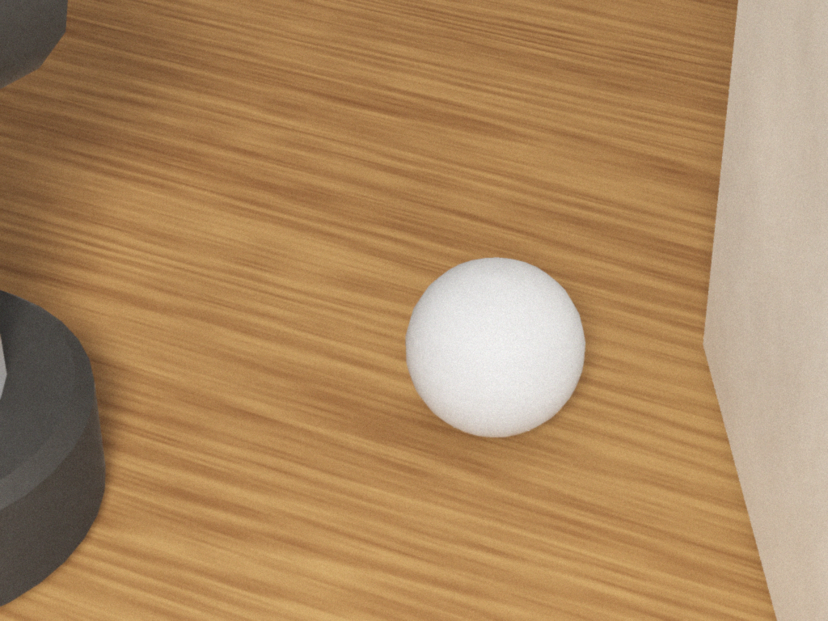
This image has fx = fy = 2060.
Question: How far does the ball at (495, 347) sit from the surface at (495, 276)?
Answer: 0.019 m

Question: Which is further into the scene, the surface at (553, 289) or the surface at (369, 118)?
Answer: the surface at (369, 118)

Question: How far back from the lens is the surface at (741, 221)?
Answer: 0.478 m

Question: what depth is the ball at (495, 347) at
Answer: 0.480 m

Question: does the surface at (584, 379) sit further than 0.4 m away from the lens
Answer: yes

Question: Tell me how far into the scene the surface at (495, 276) sits, measured from the camera.
Answer: 0.488 m

